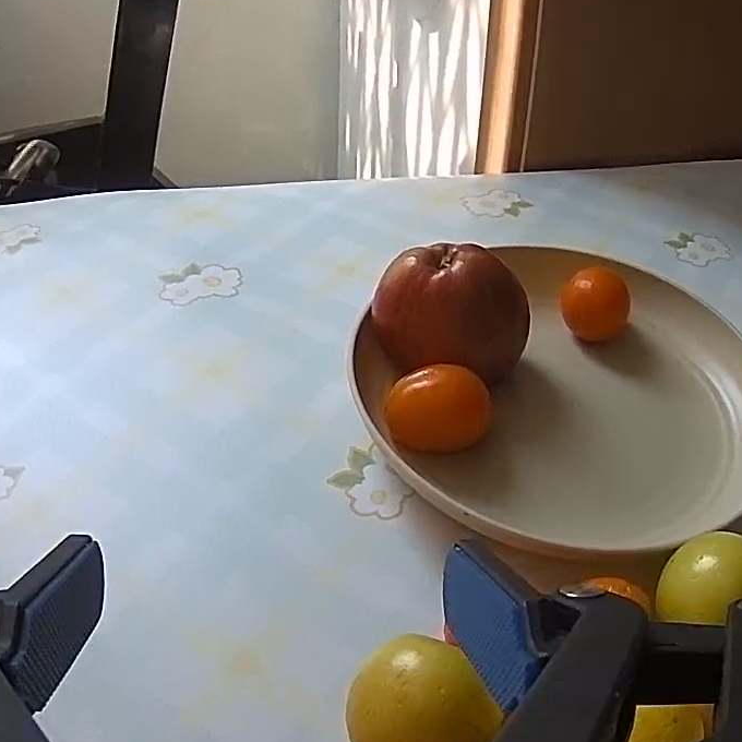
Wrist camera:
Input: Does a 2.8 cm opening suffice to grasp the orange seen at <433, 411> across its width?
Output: Nope.
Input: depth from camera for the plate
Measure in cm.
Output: Roughly 33.0 cm.
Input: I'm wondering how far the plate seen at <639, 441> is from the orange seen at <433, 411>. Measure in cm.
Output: Roughly 10.0 cm.
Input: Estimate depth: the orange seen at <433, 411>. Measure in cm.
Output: Roughly 31.4 cm.
